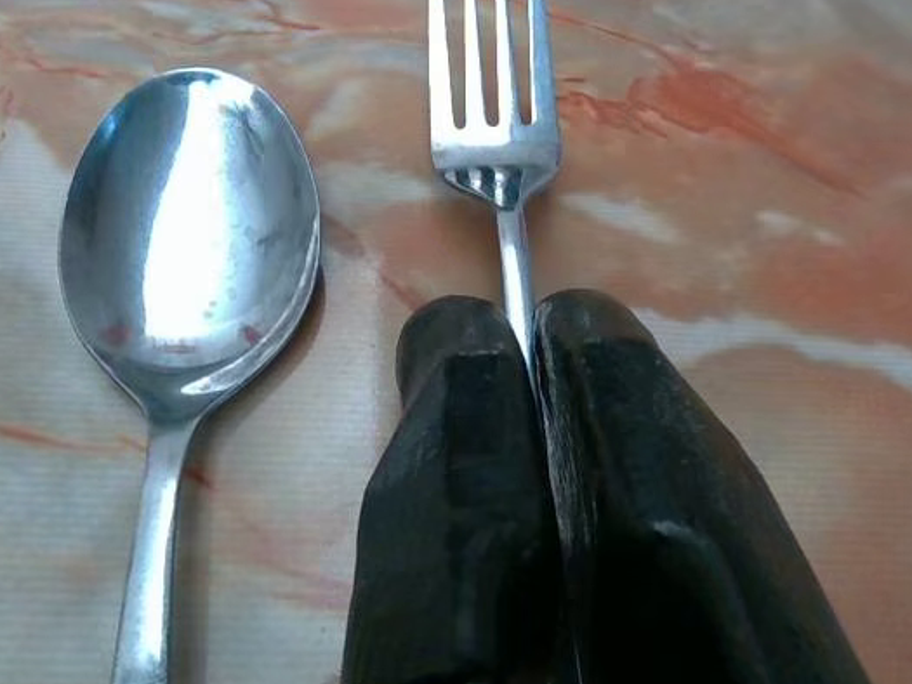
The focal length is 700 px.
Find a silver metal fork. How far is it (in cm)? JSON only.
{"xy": [497, 162], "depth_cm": 12.3}
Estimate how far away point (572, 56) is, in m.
0.154
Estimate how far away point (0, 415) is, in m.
0.103
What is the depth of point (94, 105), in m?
0.147
